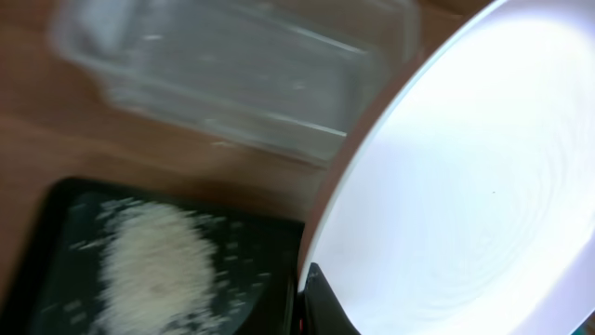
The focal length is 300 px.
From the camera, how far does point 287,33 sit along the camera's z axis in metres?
0.405

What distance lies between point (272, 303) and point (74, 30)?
297mm

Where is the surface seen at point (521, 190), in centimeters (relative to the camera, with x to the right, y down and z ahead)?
(10.9, 1.1, 14.7)

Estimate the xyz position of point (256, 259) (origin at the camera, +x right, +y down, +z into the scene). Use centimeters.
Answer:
(-4.8, 10.2, 34.1)

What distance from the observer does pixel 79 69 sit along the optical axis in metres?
0.335

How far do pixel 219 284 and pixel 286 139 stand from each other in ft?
0.593

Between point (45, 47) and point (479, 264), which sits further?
point (45, 47)

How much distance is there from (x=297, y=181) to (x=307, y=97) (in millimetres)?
112

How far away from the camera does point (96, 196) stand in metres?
0.313

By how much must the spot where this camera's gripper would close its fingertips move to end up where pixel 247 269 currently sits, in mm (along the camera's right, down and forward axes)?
(-56, 79, 242)

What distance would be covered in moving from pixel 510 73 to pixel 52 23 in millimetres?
441

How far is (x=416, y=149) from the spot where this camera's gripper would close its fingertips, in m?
0.067

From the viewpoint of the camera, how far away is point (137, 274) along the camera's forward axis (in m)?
0.308

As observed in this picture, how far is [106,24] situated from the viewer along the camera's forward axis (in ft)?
0.968

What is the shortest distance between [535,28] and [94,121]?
0.380 meters

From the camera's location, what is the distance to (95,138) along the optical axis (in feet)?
1.065

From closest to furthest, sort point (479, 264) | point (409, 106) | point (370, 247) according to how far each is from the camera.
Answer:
point (409, 106) → point (370, 247) → point (479, 264)

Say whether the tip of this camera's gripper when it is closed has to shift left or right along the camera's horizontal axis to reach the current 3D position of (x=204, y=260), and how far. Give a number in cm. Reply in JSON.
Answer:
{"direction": "left", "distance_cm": 10.2}

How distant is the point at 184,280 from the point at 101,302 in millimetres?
79

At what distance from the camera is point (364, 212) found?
0.125 m

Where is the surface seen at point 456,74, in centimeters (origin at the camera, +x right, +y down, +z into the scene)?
(5.7, -3.4, 10.8)

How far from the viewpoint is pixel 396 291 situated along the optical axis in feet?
0.479

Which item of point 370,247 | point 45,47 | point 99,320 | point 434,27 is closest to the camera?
point 370,247

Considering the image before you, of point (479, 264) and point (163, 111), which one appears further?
point (163, 111)

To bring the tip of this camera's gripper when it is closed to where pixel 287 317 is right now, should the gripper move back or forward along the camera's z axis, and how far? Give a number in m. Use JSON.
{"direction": "back", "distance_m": 0.031}

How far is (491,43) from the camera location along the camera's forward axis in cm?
10.7

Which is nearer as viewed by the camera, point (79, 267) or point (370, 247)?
point (370, 247)
